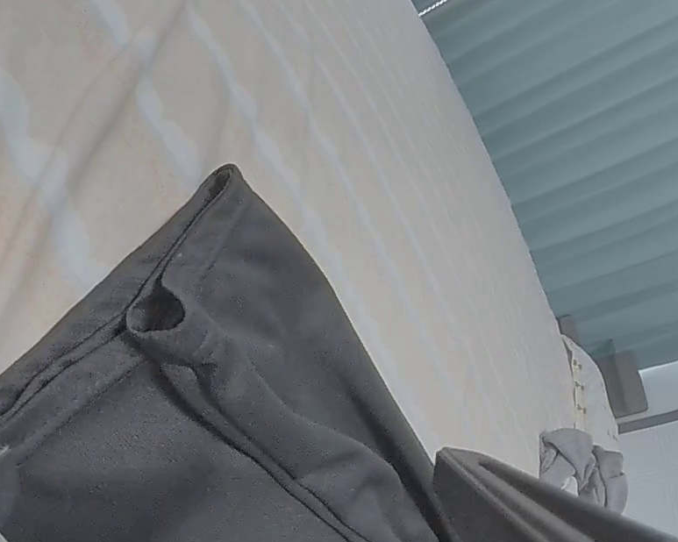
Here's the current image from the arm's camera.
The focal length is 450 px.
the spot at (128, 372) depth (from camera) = 5 inches.
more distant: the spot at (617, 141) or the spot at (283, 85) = The spot at (617, 141).
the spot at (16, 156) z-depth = 5 inches.
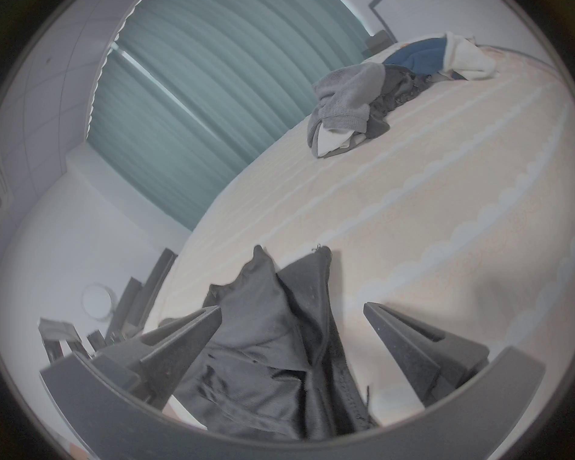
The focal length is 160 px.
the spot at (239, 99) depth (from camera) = 42 inches.
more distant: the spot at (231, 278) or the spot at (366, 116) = The spot at (231, 278).
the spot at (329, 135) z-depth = 11 inches.
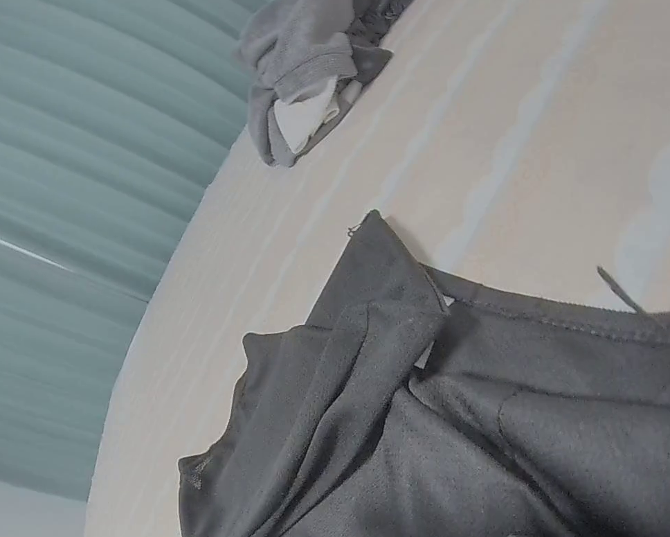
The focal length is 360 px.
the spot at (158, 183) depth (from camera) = 56 inches.
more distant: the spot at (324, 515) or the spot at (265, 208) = The spot at (265, 208).
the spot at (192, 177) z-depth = 58 inches.
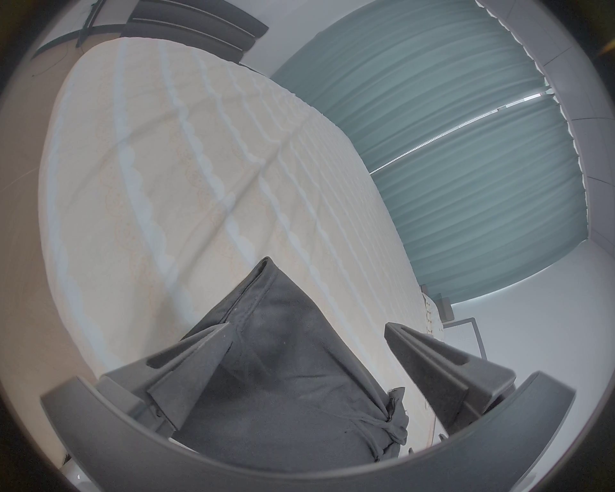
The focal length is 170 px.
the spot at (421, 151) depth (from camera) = 43 inches.
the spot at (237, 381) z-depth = 4 inches.
